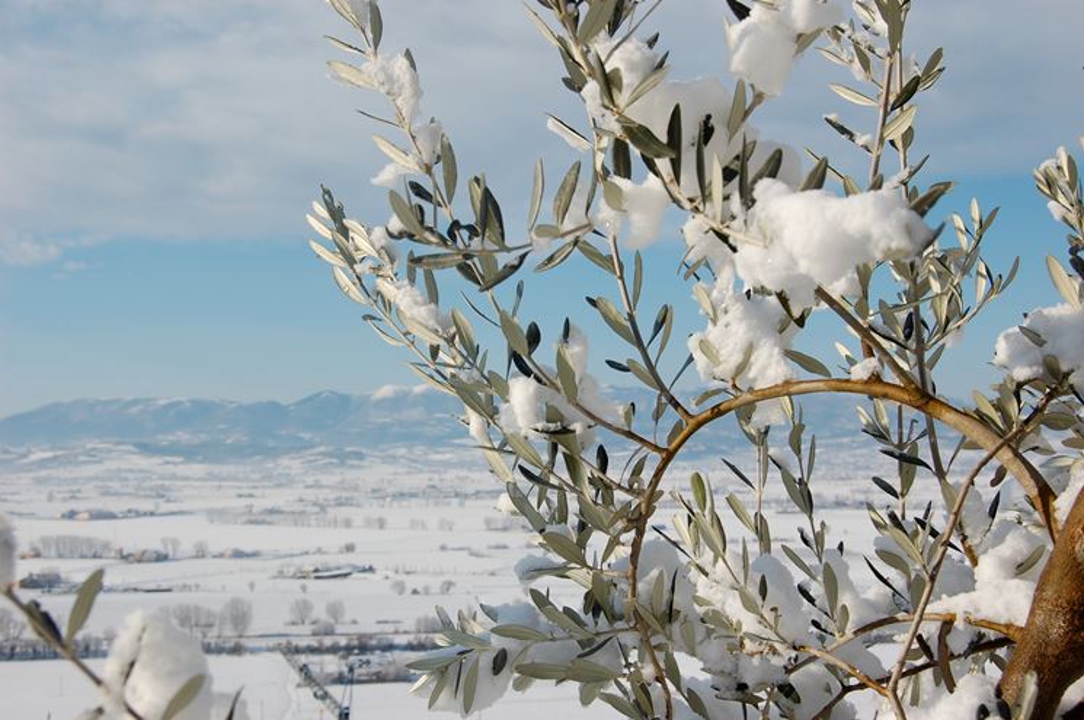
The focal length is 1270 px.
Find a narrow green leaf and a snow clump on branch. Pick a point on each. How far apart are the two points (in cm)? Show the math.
Narrow green leaf: pixel (83, 604), depth ≈ 82.5 cm
Snow clump on branch: pixel (822, 239), depth ≈ 94.9 cm
Offset across the image ≈ 56.7 cm
Depth offset = 94.9 - 82.5 = 12.4 cm
Distance = √(offset across the image² + depth offset²) = √(56.7² + 12.4²) = 58.0 cm
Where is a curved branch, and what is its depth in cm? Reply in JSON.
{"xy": [904, 399], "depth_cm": 127.2}
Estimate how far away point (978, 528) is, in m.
1.70
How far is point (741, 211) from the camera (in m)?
1.05
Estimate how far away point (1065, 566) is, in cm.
119.9
